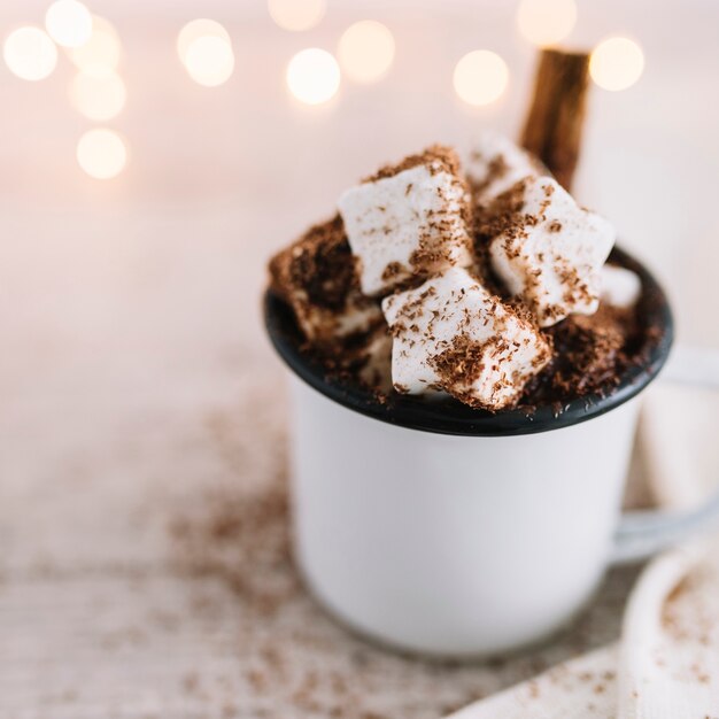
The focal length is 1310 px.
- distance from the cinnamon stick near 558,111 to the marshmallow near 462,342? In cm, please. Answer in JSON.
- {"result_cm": 8.7}
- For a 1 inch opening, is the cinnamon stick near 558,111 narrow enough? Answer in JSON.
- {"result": true}
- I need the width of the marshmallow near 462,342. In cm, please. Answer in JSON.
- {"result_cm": 2.0}
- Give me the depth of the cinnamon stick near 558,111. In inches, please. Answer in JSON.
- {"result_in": 11.9}
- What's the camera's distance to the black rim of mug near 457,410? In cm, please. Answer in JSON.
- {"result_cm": 24.7}
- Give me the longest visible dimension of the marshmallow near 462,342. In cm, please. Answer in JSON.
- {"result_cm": 3.1}
